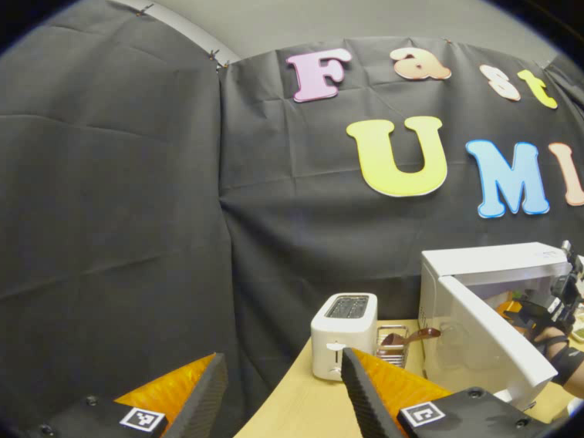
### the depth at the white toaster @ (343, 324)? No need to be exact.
453 millimeters

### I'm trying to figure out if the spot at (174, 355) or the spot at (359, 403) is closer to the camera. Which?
the spot at (359, 403)

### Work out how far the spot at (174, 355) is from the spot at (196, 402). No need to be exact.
660 millimeters

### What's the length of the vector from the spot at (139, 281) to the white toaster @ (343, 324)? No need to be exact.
514 millimeters

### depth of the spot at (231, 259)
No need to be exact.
907 millimeters

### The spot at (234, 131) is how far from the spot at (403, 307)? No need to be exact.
1013 millimeters

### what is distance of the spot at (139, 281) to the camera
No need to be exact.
531 millimeters

